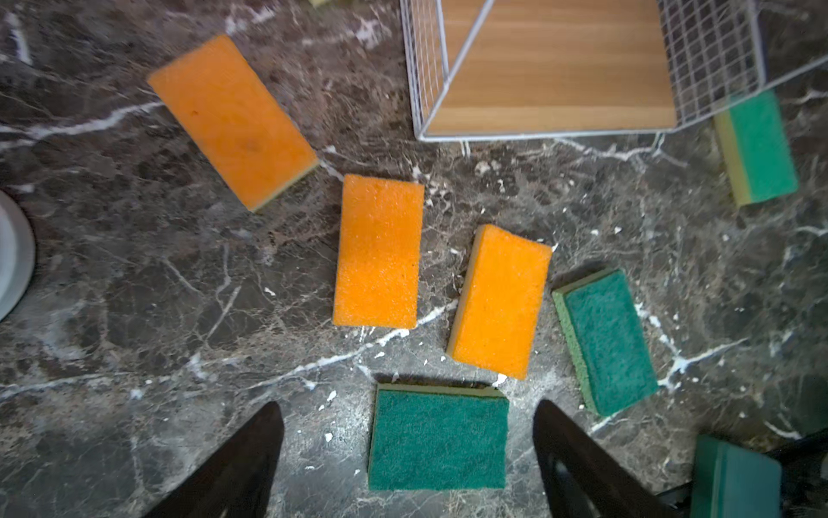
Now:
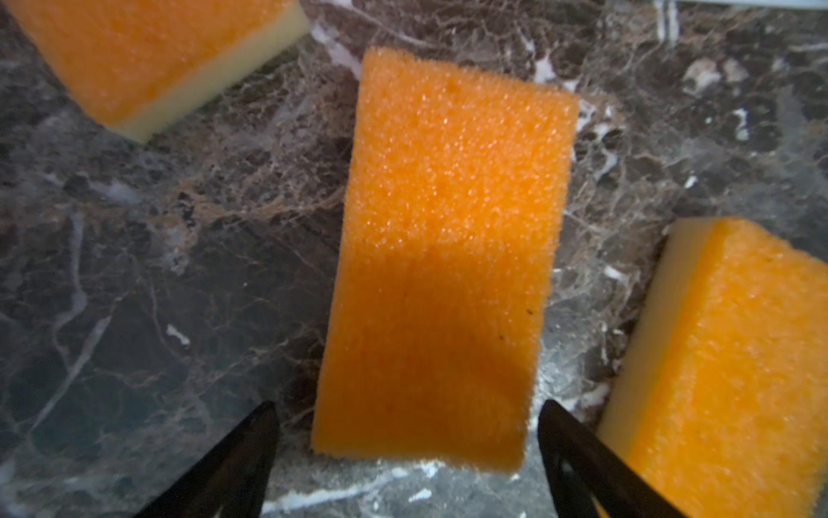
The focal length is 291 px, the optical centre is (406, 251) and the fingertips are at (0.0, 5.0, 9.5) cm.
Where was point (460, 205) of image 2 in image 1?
[383, 227]
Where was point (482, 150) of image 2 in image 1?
[389, 207]
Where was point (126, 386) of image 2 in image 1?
[248, 315]
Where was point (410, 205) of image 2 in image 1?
[364, 229]
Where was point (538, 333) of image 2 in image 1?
[417, 273]
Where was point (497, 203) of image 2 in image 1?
[397, 226]
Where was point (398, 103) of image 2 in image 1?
[357, 193]
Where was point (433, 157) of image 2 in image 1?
[371, 211]
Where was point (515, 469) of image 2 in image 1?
[413, 327]
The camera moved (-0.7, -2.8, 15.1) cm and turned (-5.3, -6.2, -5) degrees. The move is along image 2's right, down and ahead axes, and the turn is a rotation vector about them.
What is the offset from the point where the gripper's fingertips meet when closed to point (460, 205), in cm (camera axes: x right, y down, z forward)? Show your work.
In image 1: (383, 227)
Lens distortion: small
Without the rotation = (383, 227) rotated by (5.3, 6.2, 5) degrees = (418, 199)
Parallax in x = 418 - 460 = -42 px
Pixels from centre = 418 - 406 = 12 px
Depth = (focal length * move right - pixels from centre * move ahead) / parallax = (291 * (-0.7) - 12 * 15.1) / (-42) = (-203.7 - 181.2) / (-42) = -384.9 / (-42) = 9.2 cm
Right of the camera ~ 1.7 cm
Down from the camera ~ -1.3 cm
Offset = (right, down, depth) - fingertips = (1.7, -1.3, 9.2) - (0.0, 5.0, 9.5) = (1.7, -6.3, -0.3) cm
Between the fingers? no
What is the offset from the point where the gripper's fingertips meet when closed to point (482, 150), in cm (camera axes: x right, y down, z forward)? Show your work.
In image 1: (389, 207)
Lens distortion: small
Without the rotation = (389, 207) rotated by (5.3, 6.2, 5) degrees = (426, 179)
Parallax in x = 426 - 482 = -56 px
Pixels from centre = 426 - 406 = 20 px
Depth = (focal length * move right - pixels from centre * move ahead) / parallax = (291 * (-0.7) - 20 * 15.1) / (-56) = (-203.7 - 302) / (-56) = -505.7 / (-56) = 9.0 cm
Right of the camera ~ 2.4 cm
Down from the camera ~ -2.9 cm
Offset = (right, down, depth) - fingertips = (2.4, -2.9, 9.0) - (0.0, 5.0, 9.5) = (2.4, -7.9, -0.5) cm
Between the fingers? no
